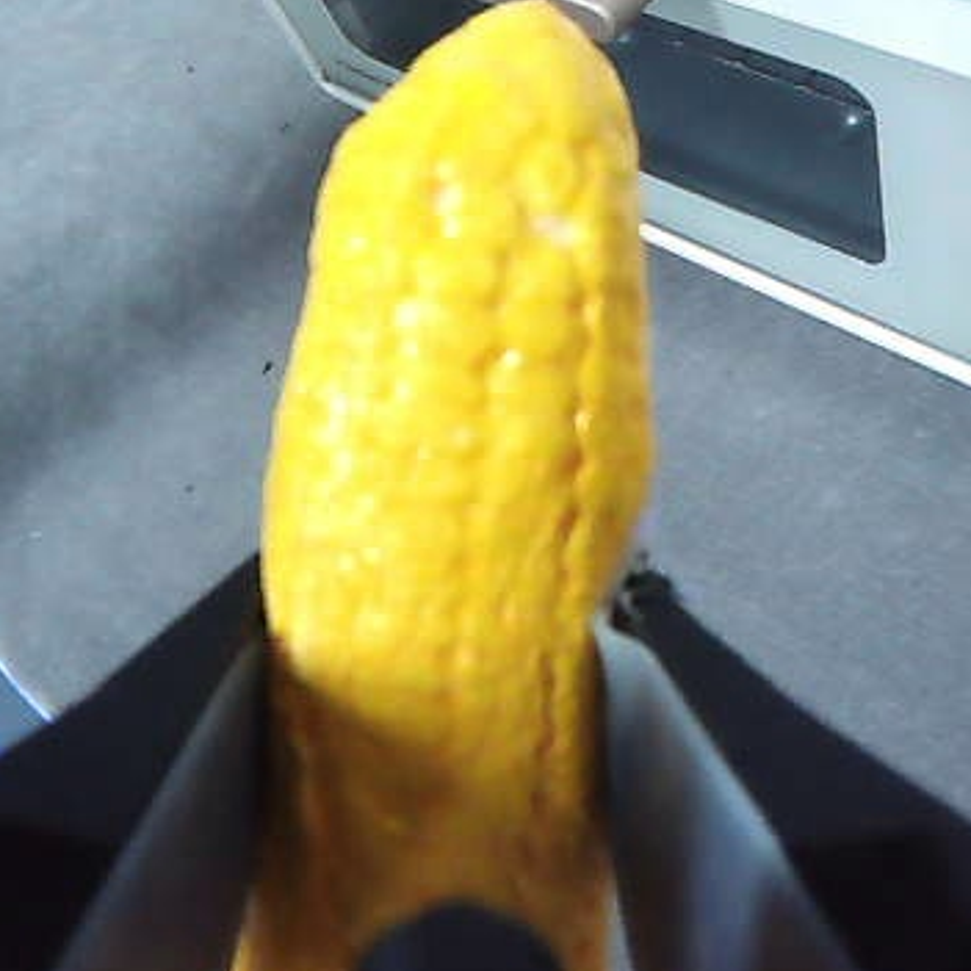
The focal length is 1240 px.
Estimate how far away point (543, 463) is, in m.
0.104
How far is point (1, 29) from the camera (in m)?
0.674
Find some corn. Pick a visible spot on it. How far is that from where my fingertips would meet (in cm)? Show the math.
Where the fingertips would meet: at (438, 585), depth ≈ 13.4 cm
Corn: at (463, 419), depth ≈ 10.4 cm
Ahead = object depth − fingertip depth = 10.4 − 13.4 = -3.0 cm
Right of the fingertips ≈ 0.2 cm
Down from the fingertips ≈ -2.0 cm
Total distance = √(ahead² + right² + down²) = √((-3.0)² + 0.2² + (-2.0)²) = 3.6 cm
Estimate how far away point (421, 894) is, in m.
0.106
